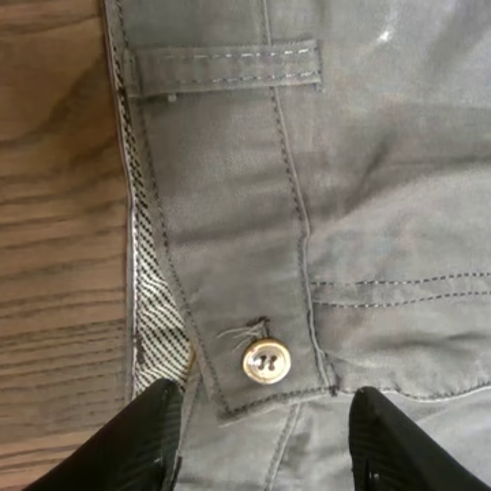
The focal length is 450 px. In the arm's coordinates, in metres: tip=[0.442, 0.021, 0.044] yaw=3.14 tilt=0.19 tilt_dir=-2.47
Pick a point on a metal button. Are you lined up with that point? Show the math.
Metal button: at (265, 356)
Where the gripper would land: (242, 299)
Offset right in the image: about 0.008 m
Offset up in the image: about -0.021 m
Image right, in the arm's axes = (cos(yaw), sin(yaw)) = (cos(3.14), sin(3.14)) = (-1.000, 0.002)
Image up, in the arm's axes = (-sin(yaw), cos(yaw)) = (-0.002, -1.000)
Move = offset right * image right + offset up * image up = 0.008 * (-1.000, 0.002) + (-0.021) * (-0.002, -1.000) = (-0.008, 0.021) m
Goal = tip + move = (0.442, 0.021) + (-0.008, 0.021) = (0.434, 0.042) m
Length of the move = sqrt((-0.008)^2 + 0.021^2) = 0.022 m
Lined up (within 0.02 m)? 0.022 >= 0.02, so no
